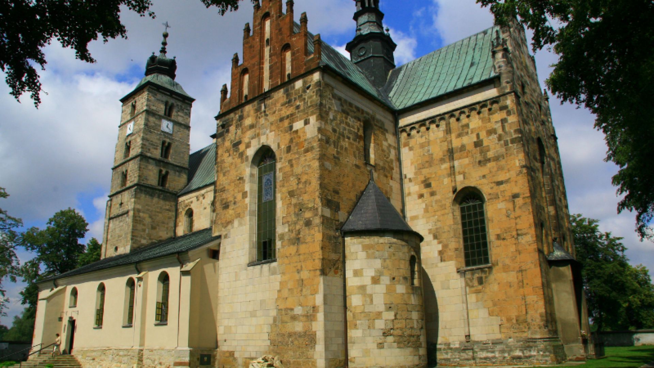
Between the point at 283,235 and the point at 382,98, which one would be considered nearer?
the point at 283,235

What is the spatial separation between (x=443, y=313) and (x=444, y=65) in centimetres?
1211

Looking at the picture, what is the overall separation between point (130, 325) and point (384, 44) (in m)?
20.4

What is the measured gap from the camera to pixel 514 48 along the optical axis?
21.3 metres

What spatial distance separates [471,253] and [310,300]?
687 centimetres

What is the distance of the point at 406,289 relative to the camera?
16219mm

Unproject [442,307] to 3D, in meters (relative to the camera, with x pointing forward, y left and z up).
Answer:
(18.56, -4.49, -4.78)

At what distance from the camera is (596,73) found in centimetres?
1301

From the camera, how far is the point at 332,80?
19.0 m

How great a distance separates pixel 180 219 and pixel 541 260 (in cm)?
2487

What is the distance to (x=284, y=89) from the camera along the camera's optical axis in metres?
19.5

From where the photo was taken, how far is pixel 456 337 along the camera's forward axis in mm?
18000

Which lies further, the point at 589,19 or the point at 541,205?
the point at 541,205

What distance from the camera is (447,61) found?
2386 cm

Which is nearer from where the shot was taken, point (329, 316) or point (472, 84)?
point (329, 316)

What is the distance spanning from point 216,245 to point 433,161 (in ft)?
32.2

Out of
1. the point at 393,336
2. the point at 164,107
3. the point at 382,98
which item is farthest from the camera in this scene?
the point at 164,107

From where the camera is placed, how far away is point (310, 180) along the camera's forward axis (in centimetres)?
1727

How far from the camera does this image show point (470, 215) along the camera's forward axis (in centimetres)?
1911

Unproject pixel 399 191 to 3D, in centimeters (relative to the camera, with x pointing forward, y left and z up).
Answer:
(2102, -319, -34)

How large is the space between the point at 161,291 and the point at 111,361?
447cm

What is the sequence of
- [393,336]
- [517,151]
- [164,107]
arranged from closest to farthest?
[393,336], [517,151], [164,107]

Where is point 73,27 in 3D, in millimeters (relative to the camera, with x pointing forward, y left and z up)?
(9289, 4917, 3041)
